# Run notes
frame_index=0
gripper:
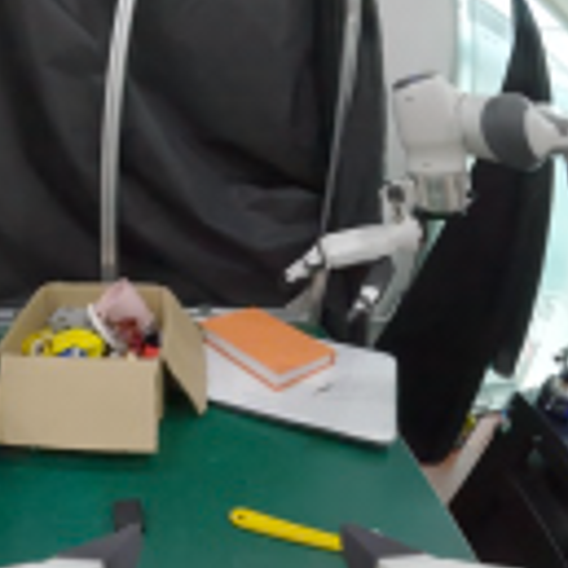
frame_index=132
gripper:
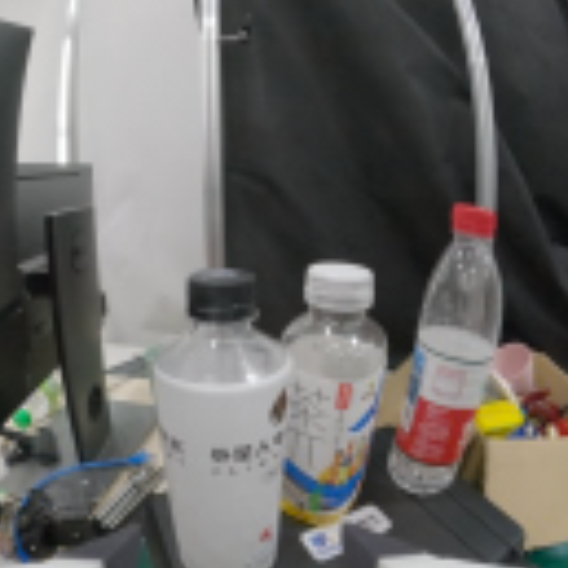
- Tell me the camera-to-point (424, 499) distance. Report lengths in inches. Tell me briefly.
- Estimated at 10.3 inches.
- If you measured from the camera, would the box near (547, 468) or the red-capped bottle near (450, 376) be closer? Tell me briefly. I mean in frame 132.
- The red-capped bottle is closest.
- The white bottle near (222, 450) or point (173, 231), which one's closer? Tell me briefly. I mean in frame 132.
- The white bottle near (222, 450) is closer to the camera.
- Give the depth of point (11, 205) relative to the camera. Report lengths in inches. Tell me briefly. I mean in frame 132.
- It's about 11.0 inches away.
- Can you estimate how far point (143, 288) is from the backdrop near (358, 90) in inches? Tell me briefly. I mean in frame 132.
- My estimate is 36.7 inches.
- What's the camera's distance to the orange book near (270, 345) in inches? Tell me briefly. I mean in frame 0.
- Roughly 28.5 inches.
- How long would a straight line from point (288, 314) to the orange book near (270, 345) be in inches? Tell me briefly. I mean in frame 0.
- About 8.5 inches apart.
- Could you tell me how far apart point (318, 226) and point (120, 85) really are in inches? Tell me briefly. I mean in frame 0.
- About 21.3 inches.
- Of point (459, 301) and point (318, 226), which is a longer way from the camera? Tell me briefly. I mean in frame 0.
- It would be point (459, 301).
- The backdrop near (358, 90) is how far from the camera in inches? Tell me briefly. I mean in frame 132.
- Its depth is about 24.5 inches.
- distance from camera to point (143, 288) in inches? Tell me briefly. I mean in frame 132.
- Estimated at 48.4 inches.
